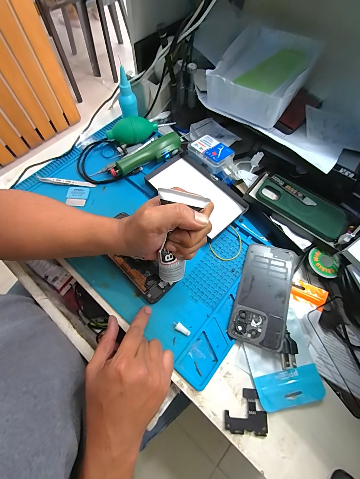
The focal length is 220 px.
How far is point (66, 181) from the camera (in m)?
0.41
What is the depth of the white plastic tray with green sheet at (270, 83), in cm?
39.3
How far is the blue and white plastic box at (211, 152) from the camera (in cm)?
42.6
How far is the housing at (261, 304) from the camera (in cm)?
33.5
